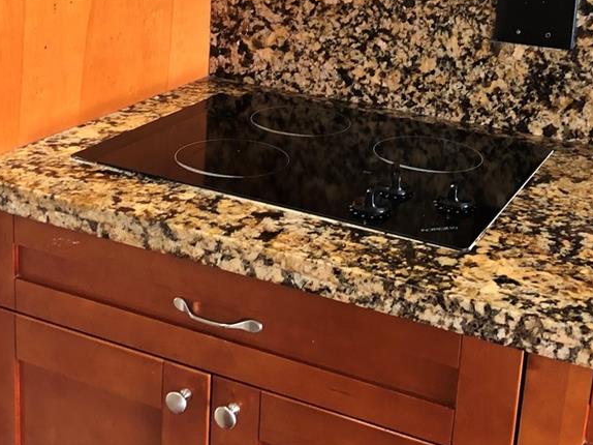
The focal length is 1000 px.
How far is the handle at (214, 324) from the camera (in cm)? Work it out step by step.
Endpoints: (172, 304), (262, 331)
Actual size ≈ 11.6 cm
Size in pixels = sqrt((262 - 172)^2 + (331 - 304)^2) = 94 px
Distance from the camera = focal length * actual size / size in pixels = 1000 * 11.6 / 94 = 123.4 cm
